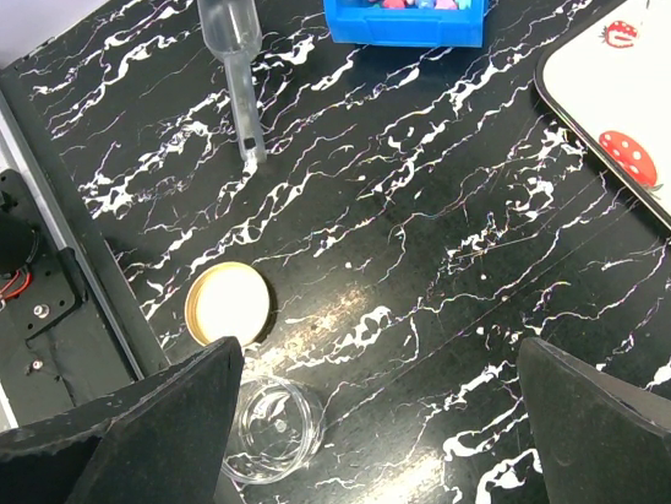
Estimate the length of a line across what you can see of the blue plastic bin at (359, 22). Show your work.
Physical size: about 15.0 cm
Opposite edges: (326, 16), (483, 16)
Apparent size = 483 - 326 = 157 px
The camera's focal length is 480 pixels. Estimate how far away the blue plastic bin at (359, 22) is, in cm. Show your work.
Distance from the camera = focal length * physical size / apparent size = 480 * 15.0 / 157 = 45.9 cm
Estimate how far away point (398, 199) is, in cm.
46.7
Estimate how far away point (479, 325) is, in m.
0.425
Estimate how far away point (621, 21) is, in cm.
46.8
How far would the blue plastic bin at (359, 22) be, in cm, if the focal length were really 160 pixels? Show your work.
Distance from the camera = focal length * physical size / apparent size = 160 * 15.0 / 157 = 15.3 cm
